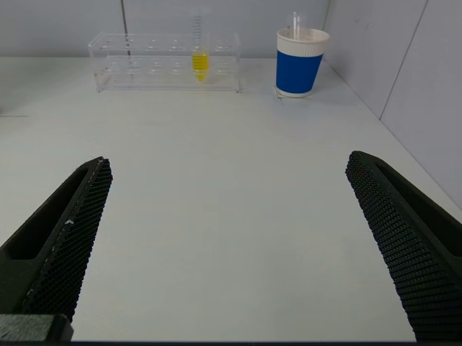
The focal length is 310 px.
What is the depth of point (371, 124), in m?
0.440
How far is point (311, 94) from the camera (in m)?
0.516
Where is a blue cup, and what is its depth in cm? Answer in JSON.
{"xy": [301, 49], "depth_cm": 45.0}
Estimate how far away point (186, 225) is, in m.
0.288
